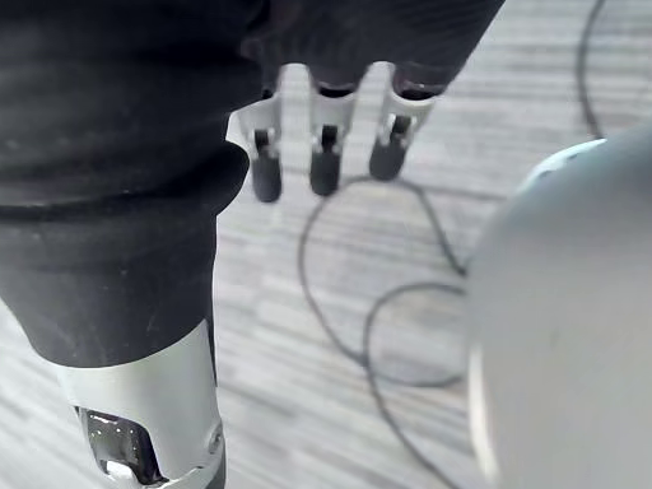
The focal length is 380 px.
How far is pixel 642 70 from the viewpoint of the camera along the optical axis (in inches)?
17.98

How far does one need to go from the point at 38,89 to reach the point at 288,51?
53 mm

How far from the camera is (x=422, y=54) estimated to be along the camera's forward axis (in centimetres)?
9.3

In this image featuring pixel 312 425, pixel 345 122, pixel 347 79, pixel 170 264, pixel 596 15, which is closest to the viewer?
pixel 170 264

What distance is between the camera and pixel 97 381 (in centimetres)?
6.1

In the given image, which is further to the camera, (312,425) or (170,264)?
(312,425)

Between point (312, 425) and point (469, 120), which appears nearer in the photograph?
point (469, 120)

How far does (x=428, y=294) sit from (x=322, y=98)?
473 millimetres

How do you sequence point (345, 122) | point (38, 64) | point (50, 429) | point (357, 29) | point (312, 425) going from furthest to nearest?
point (50, 429) > point (312, 425) > point (345, 122) > point (357, 29) > point (38, 64)

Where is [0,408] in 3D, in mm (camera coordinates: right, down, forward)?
(-876, 441, 999)

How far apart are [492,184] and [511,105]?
0.346ft

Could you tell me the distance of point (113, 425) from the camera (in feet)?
0.210

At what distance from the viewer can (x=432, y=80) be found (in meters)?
0.109

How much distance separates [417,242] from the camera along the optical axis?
22.06 inches

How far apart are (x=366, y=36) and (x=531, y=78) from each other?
0.520m

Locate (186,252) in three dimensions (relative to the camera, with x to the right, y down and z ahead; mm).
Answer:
(-23, 1, 62)

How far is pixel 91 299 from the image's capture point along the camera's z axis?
55 mm

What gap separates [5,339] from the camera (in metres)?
0.983

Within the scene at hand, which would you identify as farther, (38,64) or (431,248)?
(431,248)

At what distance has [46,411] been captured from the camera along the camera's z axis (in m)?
0.918

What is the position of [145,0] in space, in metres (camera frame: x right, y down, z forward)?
(-0.020, -0.028, 0.042)

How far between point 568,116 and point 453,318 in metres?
0.297

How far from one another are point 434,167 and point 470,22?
1.587ft
